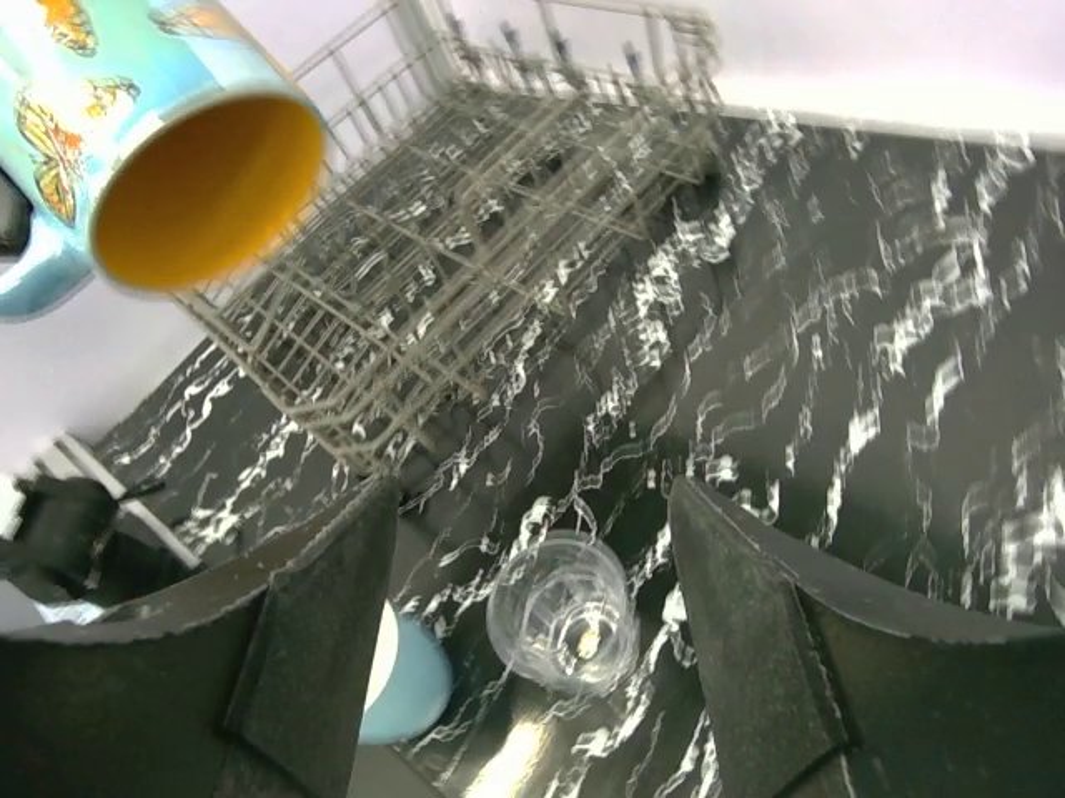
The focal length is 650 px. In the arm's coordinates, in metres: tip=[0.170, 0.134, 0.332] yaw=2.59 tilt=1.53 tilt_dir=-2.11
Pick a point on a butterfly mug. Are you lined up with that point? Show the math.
Butterfly mug: at (145, 190)
Where the gripper would land if lowered straight down: (706, 745)
Gap right in the image ≈ -0.117 m
Gap up in the image ≈ 0.108 m
Image right, in the arm's axes = (cos(yaw), sin(yaw)) = (cos(2.59), sin(2.59)) = (-0.852, 0.524)
Image up, in the arm's axes = (-sin(yaw), cos(yaw)) = (-0.524, -0.852)
Move = gap right × image right + gap up × image up = -0.117 × (-0.852, 0.524) + 0.108 × (-0.524, -0.852) = (0.043, -0.153) m
New position = tip + move = (0.170, 0.134) + (0.043, -0.153) = (0.213, -0.019) m
Distance to move = √(0.043² + (-0.153)²) = 0.159 m
Lined up (within 0.02 m)? 0.159 ≥ 0.02, so no
